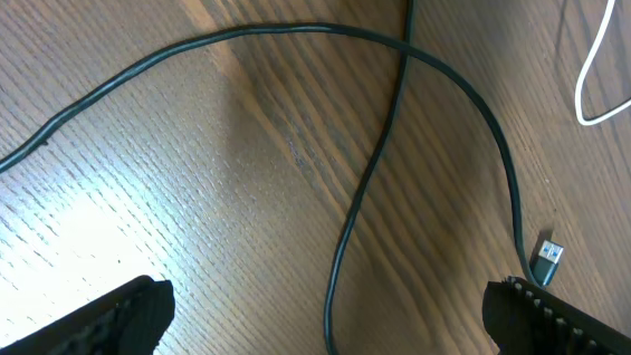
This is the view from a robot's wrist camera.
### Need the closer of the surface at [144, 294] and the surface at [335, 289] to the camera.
The surface at [144, 294]

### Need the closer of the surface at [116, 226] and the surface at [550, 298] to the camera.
The surface at [550, 298]

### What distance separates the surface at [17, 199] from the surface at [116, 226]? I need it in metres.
~0.04 metres

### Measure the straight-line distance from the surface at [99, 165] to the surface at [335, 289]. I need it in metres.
~0.14 metres

